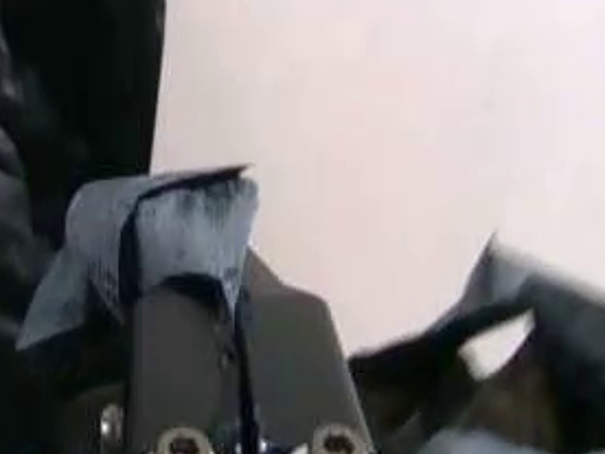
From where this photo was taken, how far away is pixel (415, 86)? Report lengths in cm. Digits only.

69.3

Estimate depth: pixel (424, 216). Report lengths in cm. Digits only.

74.0

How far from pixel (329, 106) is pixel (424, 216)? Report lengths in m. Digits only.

0.173

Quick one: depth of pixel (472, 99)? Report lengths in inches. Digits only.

30.2

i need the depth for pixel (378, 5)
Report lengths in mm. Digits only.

634

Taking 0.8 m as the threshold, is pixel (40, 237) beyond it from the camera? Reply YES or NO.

NO

